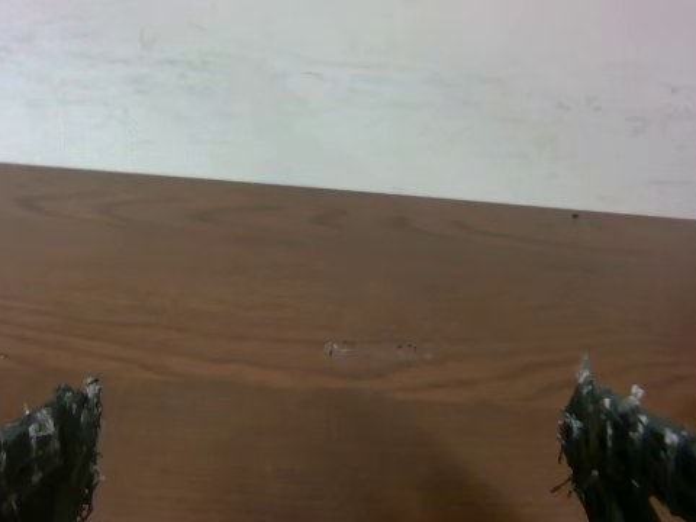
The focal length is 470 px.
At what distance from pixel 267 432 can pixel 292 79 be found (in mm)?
410

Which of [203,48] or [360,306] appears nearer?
[360,306]

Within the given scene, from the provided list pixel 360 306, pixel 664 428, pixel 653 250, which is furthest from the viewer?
pixel 653 250

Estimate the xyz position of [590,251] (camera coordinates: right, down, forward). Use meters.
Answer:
(0.273, -0.011, 0.546)

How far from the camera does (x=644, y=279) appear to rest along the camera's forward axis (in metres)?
0.504

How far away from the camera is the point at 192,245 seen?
462mm

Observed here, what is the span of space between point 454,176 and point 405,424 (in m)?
0.384

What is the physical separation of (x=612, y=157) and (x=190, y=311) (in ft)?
1.765

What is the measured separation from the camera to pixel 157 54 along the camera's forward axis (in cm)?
52.7

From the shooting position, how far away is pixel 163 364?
0.324 m

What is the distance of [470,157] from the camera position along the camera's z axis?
1.959 ft

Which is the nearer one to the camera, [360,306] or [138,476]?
[138,476]

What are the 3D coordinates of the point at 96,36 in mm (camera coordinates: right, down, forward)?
(-288, -256, 516)

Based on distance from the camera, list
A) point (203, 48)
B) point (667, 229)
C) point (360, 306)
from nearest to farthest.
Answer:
point (360, 306) < point (203, 48) < point (667, 229)

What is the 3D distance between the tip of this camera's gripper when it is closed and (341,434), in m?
0.213

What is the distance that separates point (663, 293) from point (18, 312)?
1.919 feet

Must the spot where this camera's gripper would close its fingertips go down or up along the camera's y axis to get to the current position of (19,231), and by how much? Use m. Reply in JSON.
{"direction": "up", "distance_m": 0.064}

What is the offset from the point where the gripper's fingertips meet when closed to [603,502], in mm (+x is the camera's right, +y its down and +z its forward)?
(51, 8, -9)

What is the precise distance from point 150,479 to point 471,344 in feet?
0.822

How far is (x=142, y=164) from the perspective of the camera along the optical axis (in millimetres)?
590

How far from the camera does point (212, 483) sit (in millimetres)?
255

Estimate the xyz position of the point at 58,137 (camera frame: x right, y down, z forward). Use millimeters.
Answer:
(-366, -157, 569)

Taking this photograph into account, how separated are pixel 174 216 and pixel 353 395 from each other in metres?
0.304

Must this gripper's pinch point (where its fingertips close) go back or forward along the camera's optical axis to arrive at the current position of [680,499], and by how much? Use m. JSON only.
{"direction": "back", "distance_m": 0.027}

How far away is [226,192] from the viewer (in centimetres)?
57.8

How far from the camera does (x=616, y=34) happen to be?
53.4cm

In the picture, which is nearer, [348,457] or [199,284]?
[348,457]
